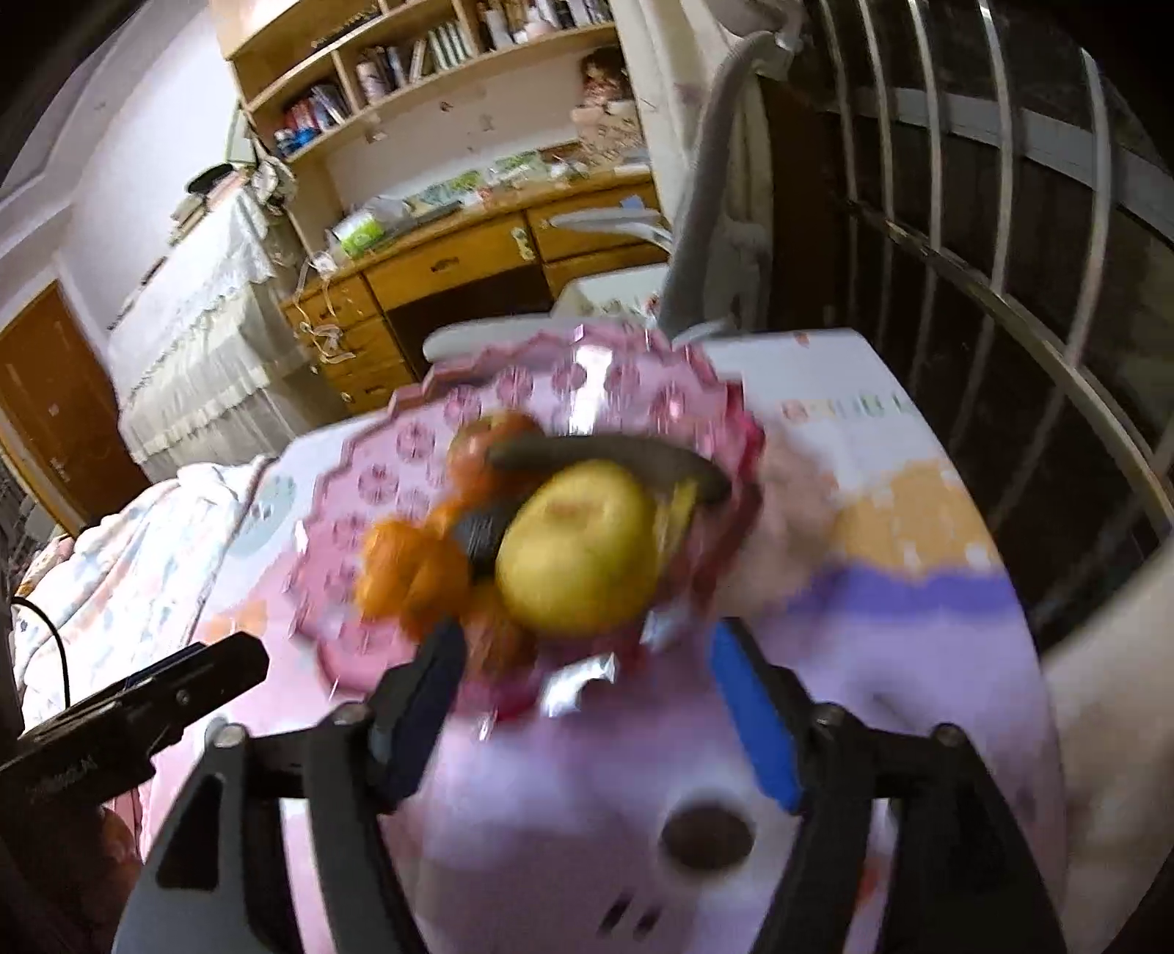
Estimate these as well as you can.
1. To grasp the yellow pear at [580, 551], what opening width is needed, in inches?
2.4 in.
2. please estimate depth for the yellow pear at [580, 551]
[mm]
157 mm.
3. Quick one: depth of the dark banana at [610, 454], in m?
0.208 m.
